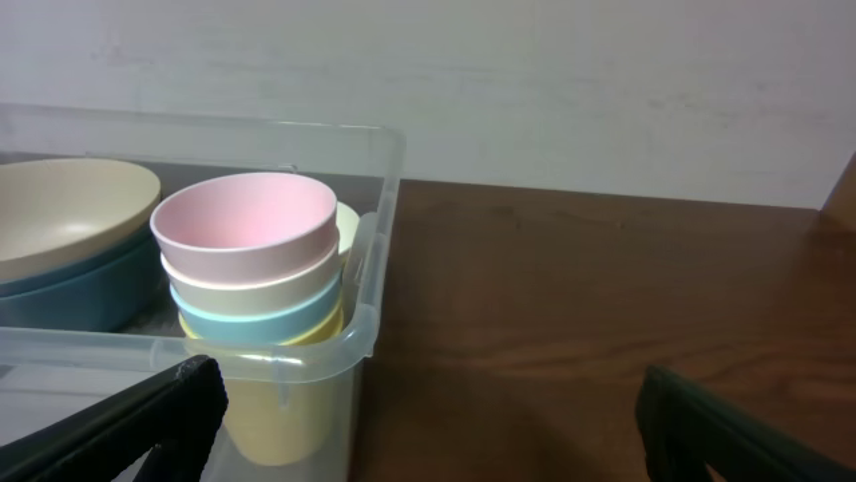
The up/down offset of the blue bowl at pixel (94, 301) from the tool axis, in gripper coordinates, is 88 millimeters down.
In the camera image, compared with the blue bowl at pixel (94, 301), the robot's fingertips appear lower.
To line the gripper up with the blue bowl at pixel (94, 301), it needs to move 224 millimeters left.
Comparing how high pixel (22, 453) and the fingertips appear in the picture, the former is lower.
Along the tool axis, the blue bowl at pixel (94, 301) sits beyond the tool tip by 173 millimeters.
